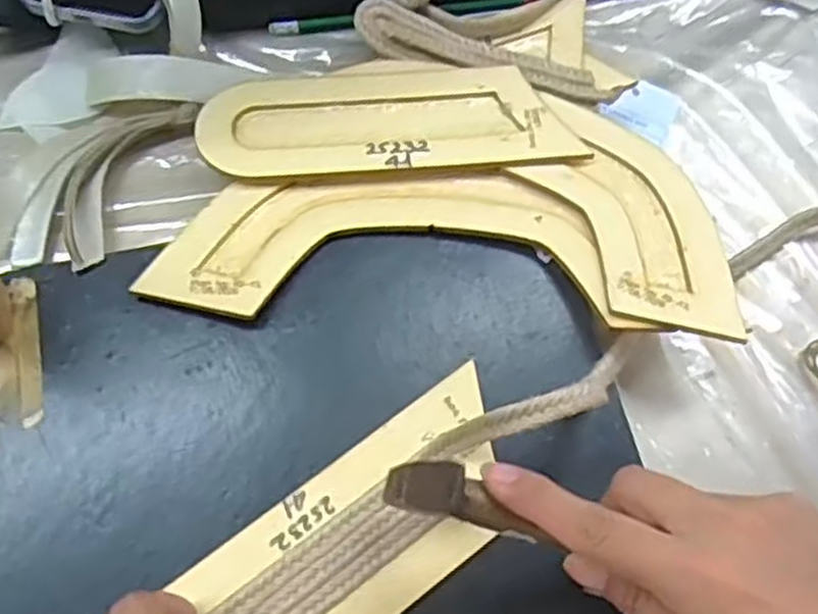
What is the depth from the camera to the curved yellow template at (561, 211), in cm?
41.5
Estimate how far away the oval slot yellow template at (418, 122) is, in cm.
43.9
